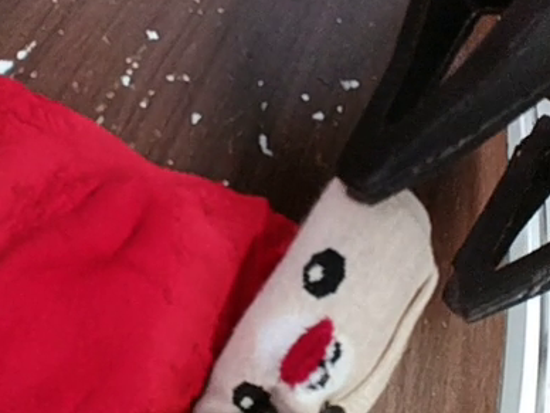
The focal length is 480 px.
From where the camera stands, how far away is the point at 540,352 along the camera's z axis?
16.7 cm

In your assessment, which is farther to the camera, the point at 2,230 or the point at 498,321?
the point at 498,321

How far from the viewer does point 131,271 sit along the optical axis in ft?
0.29

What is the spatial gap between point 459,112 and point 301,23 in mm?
95

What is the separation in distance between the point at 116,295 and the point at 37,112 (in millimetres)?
45

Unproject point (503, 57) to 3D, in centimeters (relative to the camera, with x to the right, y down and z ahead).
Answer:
(4.0, -2.6, 7.4)

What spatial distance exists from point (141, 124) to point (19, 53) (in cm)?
3.8

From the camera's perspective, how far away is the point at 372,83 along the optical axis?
0.17 meters

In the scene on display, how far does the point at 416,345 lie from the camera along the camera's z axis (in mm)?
137

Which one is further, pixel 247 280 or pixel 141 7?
pixel 141 7

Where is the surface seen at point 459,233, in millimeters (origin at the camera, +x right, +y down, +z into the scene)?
(67, 10, 163)

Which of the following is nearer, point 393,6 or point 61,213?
point 61,213

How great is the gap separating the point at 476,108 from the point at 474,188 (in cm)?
10.6

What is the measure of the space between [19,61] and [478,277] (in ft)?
0.44

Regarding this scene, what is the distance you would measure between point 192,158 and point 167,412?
64 mm

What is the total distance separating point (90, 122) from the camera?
0.10 meters

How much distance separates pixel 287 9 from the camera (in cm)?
15.8

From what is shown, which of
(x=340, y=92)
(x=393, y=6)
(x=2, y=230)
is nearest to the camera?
(x=2, y=230)

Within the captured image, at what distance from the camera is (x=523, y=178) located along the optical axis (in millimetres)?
134

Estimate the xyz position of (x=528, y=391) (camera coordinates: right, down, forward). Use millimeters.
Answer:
(96, 72, 156)

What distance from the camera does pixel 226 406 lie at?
0.09 meters

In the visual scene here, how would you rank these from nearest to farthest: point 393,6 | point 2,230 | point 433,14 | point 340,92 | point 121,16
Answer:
point 2,230 < point 433,14 < point 121,16 < point 340,92 < point 393,6

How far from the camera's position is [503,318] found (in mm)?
161
